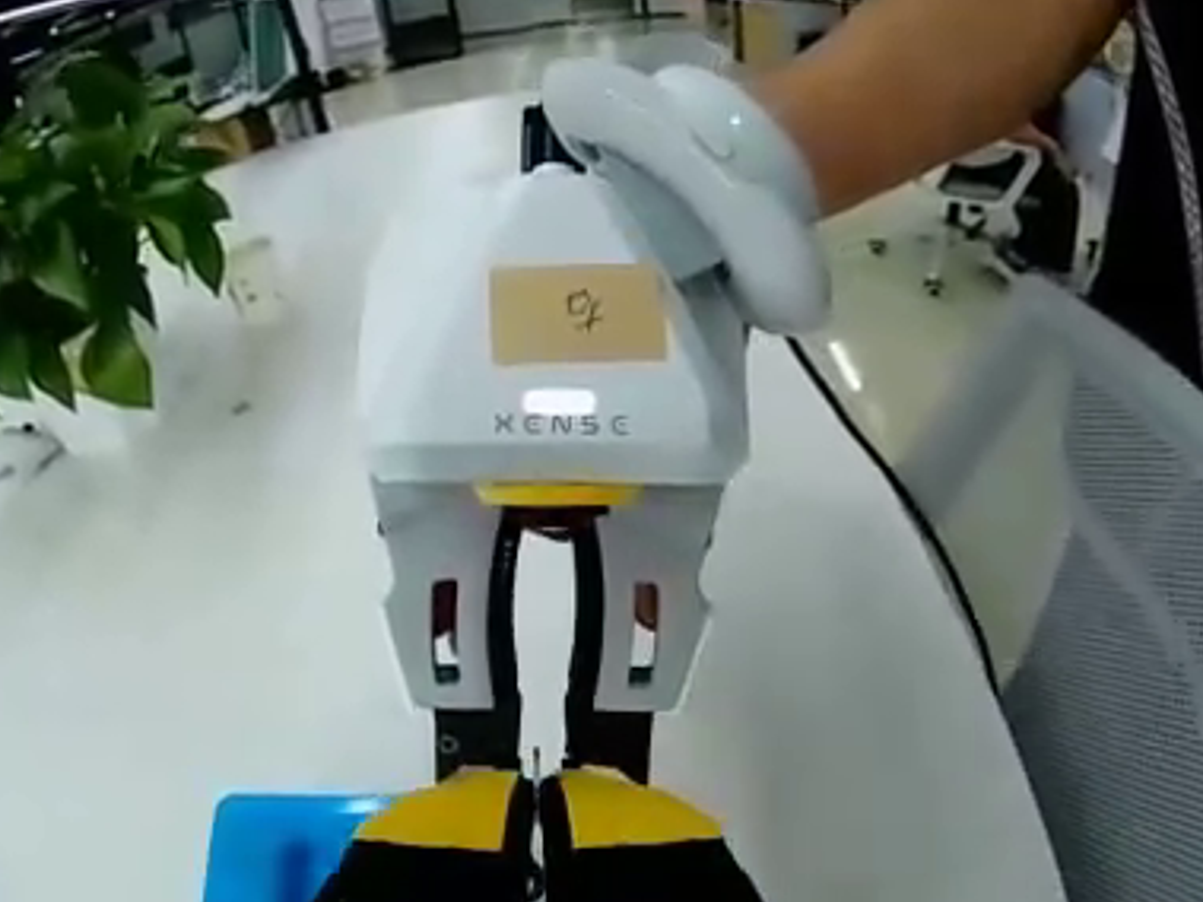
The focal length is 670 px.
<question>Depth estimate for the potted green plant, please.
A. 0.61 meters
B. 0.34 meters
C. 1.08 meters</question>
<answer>B.</answer>
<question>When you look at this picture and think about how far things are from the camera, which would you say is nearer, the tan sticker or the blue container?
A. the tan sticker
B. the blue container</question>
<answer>A.</answer>
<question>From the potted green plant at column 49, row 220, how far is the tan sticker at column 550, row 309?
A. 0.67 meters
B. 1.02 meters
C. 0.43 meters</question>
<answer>C.</answer>
